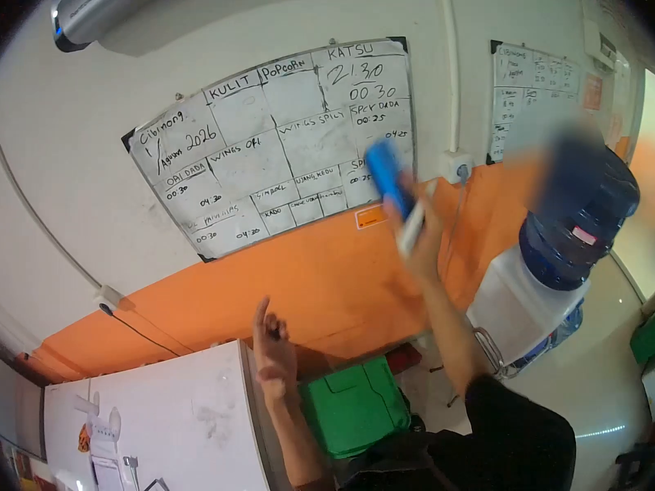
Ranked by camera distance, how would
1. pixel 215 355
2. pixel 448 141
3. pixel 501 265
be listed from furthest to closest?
pixel 215 355 → pixel 501 265 → pixel 448 141

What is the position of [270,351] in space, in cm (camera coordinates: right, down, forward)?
(-8.6, 15.9, 34.6)

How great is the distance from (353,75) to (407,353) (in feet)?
5.206

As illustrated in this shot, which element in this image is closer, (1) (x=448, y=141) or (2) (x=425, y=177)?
(1) (x=448, y=141)

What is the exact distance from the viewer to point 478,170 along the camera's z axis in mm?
655

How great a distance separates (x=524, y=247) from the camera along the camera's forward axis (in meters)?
0.527

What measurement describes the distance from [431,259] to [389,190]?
0.114 metres

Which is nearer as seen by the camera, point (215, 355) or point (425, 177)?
point (425, 177)

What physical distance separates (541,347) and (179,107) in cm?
136.9

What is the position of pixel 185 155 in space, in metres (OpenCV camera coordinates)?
(-0.284, -0.184, 0.424)

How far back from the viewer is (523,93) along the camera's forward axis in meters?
0.462

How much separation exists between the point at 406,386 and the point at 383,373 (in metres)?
0.521

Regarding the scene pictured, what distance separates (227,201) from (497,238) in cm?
105.5

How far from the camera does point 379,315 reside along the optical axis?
3.649 ft

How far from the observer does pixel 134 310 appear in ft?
2.164

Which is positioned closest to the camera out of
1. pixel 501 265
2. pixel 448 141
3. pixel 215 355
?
pixel 448 141

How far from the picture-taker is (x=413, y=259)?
326mm

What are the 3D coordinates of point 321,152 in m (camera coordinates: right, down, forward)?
(-0.013, -0.199, 0.510)

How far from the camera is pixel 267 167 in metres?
0.501

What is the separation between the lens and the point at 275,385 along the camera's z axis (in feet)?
1.009

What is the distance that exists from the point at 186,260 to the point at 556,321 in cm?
109.6

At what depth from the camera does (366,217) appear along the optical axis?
67.3 centimetres
